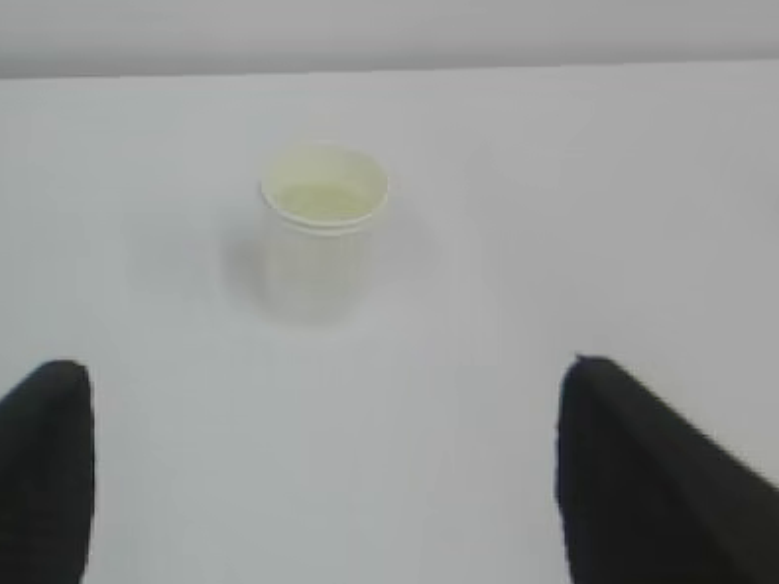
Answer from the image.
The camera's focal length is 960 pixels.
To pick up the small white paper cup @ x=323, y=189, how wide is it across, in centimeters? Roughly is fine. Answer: ~6 centimeters
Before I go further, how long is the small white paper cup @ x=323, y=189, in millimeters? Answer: ~98 millimeters
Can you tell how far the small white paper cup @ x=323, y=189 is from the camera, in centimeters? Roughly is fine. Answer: ~53 centimeters
